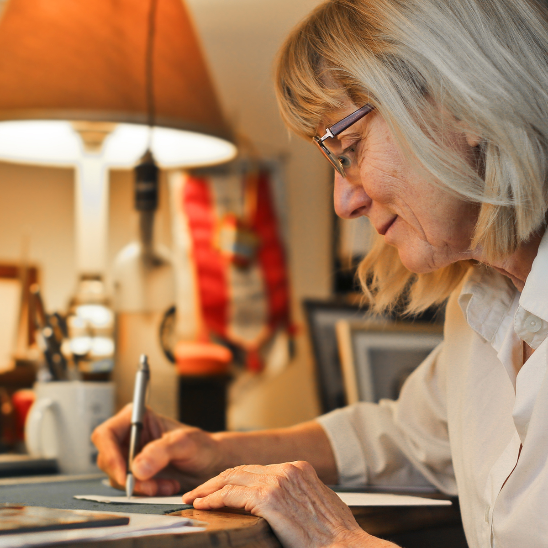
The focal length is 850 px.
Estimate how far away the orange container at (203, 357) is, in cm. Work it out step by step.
Edges: (174, 356), (232, 356)
Physical size ≈ 10.0 cm
Size in the image = 232 − 174 = 58 px
Depth = focal length × physical size ÷ size in the image = 850 × 10.0 ÷ 58 = 146.6 cm
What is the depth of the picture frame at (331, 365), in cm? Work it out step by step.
Edges: (312, 298), (332, 410)
Physical size ≈ 21.1 cm
Size in the image = √((332 − 312)² + (410 − 298)²) = 114 px
Depth = focal length × physical size ÷ size in the image = 850 × 21.1 ÷ 114 = 157.3 cm
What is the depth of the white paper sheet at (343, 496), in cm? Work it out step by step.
Edges: (75, 498), (450, 500)
Physical size ≈ 39.5 cm
Size in the image = √((450 − 75)² + (500 − 498)²) = 375 px
Depth = focal length × physical size ÷ size in the image = 850 × 39.5 ÷ 375 = 89.5 cm
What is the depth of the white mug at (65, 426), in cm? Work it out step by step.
Edges: (70, 380), (70, 473)
Physical size ≈ 12.6 cm
Size in the image = 473 − 380 = 93 px
Depth = focal length × physical size ÷ size in the image = 850 × 12.6 ÷ 93 = 115.2 cm
